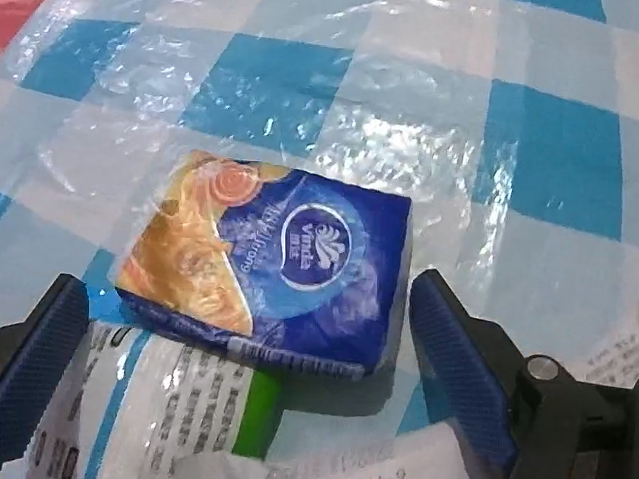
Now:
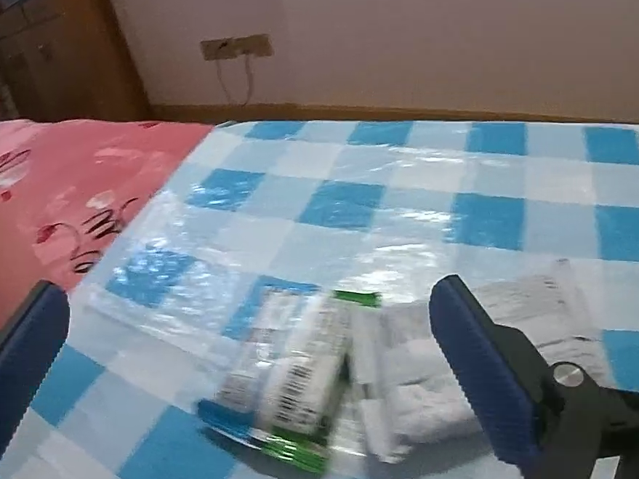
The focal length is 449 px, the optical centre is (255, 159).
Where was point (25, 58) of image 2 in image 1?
out of view
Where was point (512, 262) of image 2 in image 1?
[602, 266]
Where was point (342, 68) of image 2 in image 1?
out of view
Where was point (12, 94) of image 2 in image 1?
out of view
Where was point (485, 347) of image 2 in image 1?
on the gripper
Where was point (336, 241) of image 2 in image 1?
hidden
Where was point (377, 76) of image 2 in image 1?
out of view
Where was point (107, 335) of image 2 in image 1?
out of view
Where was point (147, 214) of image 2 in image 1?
out of view
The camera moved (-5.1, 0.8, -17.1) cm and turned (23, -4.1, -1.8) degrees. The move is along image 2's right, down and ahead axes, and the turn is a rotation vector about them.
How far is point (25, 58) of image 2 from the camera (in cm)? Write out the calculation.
In image 1: out of view, so can't triangulate
Depth by eye ≈ 212.6 cm
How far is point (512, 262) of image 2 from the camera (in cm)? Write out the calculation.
In image 1: (602, 266)
Lens distortion: too large to triangulate
Depth by eye ≈ 24.6 cm
